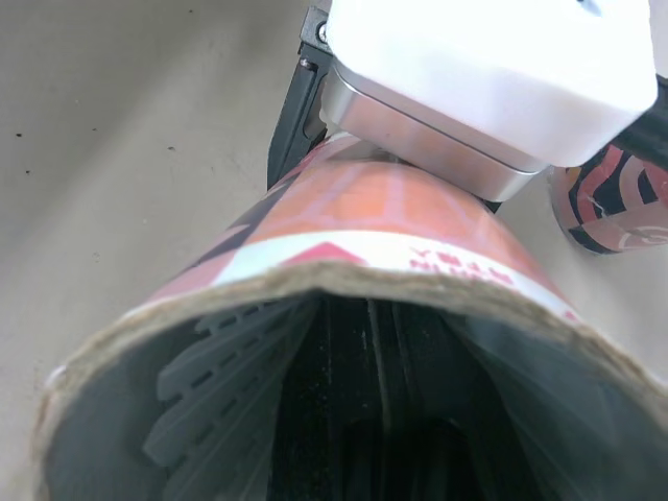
Q: How far apart, point to point, are pixel <452, 404> and pixel <440, 154>? (in m) No need to be exact.
A: 0.04
Q: Say the depth of pixel <47, 101>. (in m) No need to be exact.
A: 0.16
Q: For this image, determine the depth of pixel <452, 404>. (in m) No need to be exact.
A: 0.07
Q: how far between pixel <614, 84> and pixel <47, 101>
(in m) No need to be exact.
A: 0.19
